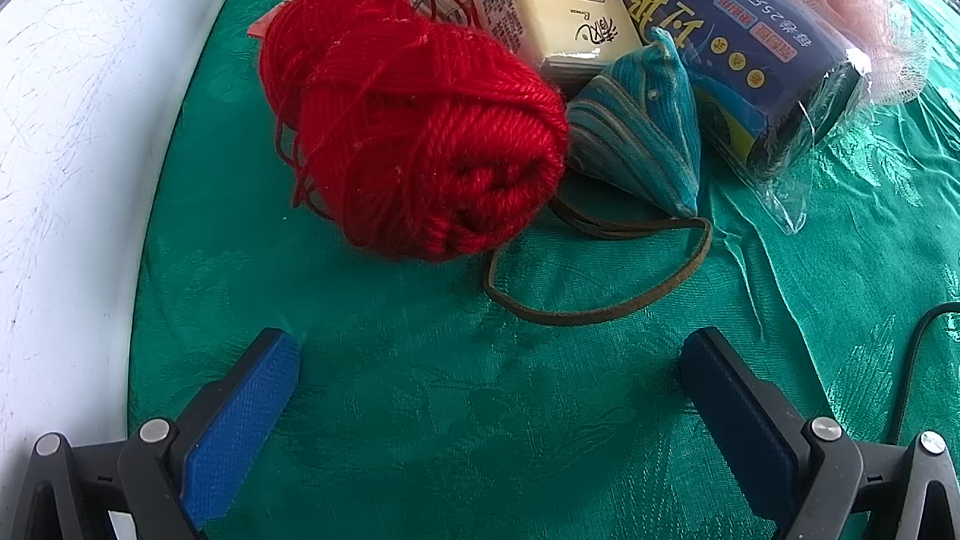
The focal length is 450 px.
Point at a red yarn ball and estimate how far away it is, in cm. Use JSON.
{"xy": [429, 140], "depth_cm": 9.0}
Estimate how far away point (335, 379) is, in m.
0.111
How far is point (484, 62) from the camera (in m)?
0.099
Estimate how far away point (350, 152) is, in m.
0.096
